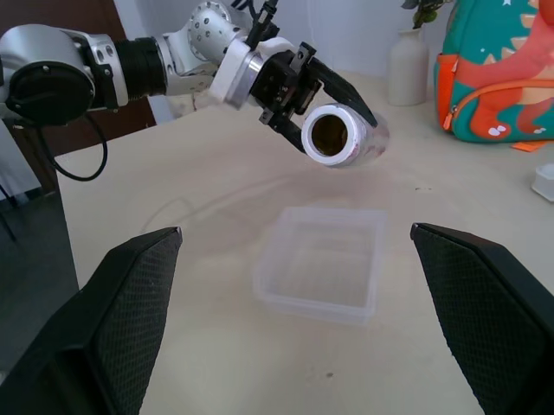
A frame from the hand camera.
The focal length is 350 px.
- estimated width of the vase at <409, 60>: 7 cm
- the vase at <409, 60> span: 13 cm
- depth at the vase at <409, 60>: 64 cm
